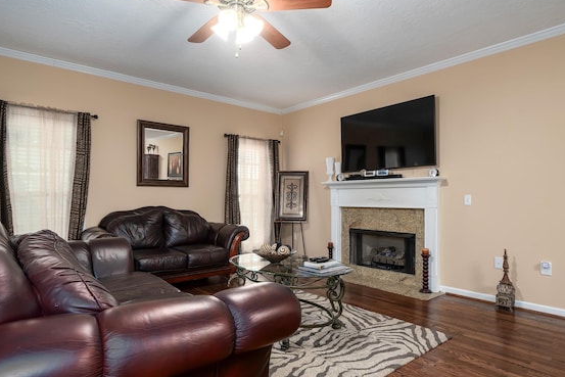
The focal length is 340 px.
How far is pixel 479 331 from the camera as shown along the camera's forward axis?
9.18 ft

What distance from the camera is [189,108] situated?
5238mm

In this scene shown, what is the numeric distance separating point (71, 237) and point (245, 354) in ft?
12.0

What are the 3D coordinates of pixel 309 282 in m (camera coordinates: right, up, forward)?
(0.24, -0.84, 3.00)

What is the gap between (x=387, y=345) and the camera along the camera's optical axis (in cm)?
254

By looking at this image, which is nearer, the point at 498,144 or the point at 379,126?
the point at 498,144

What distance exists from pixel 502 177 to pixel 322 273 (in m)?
2.33

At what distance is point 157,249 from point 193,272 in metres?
0.55

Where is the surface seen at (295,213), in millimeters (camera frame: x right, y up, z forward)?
(230, -421, 5735)

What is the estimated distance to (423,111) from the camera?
13.7ft

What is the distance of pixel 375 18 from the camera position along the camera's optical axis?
3069 mm

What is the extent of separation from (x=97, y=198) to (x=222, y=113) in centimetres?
228

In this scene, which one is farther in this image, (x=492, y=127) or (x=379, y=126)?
(x=379, y=126)

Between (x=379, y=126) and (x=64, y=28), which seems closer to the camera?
(x=64, y=28)

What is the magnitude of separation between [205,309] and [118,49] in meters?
3.59

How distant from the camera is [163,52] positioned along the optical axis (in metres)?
3.85

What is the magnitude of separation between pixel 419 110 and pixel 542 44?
1324mm

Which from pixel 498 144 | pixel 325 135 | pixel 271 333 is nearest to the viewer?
pixel 271 333

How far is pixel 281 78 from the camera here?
183 inches

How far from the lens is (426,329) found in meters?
2.84

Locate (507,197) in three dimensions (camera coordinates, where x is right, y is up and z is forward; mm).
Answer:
(2377, -99, 3510)

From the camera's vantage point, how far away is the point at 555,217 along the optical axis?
319cm

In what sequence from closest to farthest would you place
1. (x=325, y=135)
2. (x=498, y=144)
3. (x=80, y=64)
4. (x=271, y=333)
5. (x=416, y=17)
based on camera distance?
(x=271, y=333), (x=416, y=17), (x=498, y=144), (x=80, y=64), (x=325, y=135)
